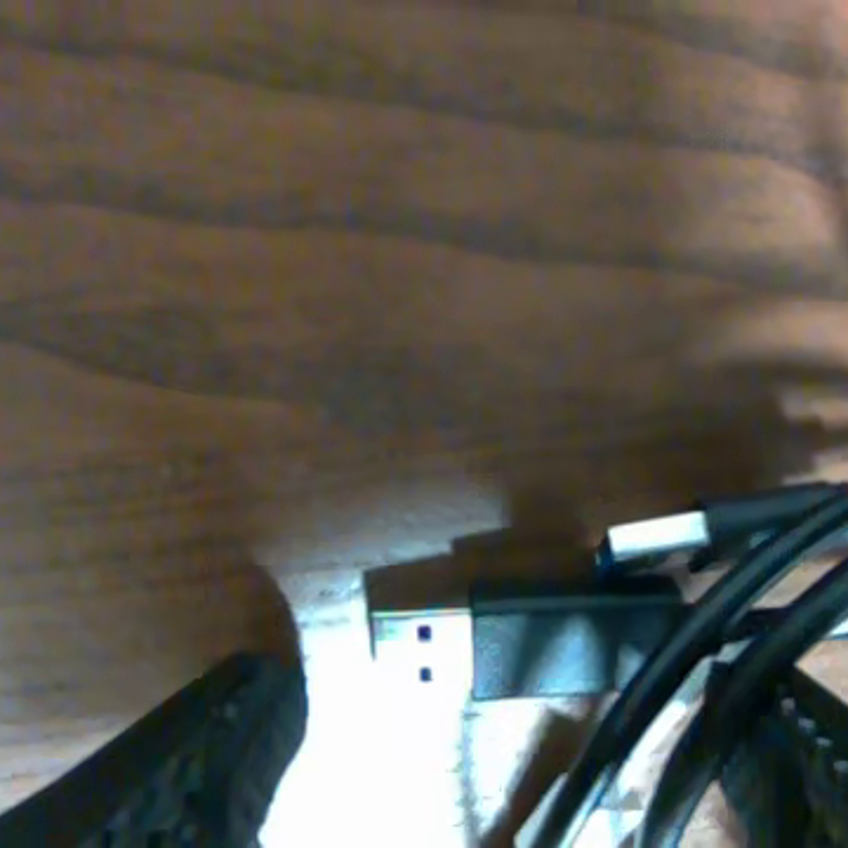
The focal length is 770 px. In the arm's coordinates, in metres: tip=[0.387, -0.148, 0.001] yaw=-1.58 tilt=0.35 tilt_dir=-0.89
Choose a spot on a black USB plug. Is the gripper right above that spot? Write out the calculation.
Black USB plug: pixel (420, 641)
Spot straight below the gripper: (499, 695)
Gap right in the picture ≈ -0.008 m
Gap up in the picture ≈ 0.005 m
Picture right, in the arm's axes = (cos(yaw), sin(yaw)) = (cos(-1.58), sin(-1.58)) = (-0.009, -1.000)
Picture up, in the arm's axes = (-sin(yaw), cos(yaw)) = (1.000, -0.009)
Move = gap right × picture right + gap up × picture up = -0.008 × (-0.009, -1.000) + 0.005 × (1.000, -0.009) = (0.005, 0.008) m
New position = tip + move = (0.387, -0.148) + (0.005, 0.008) = (0.392, -0.140) m
Length of the move = √(0.005² + 0.008²) = 0.009 m
Lined up (within 0.02 m)? 0.009 < 0.02, so yes
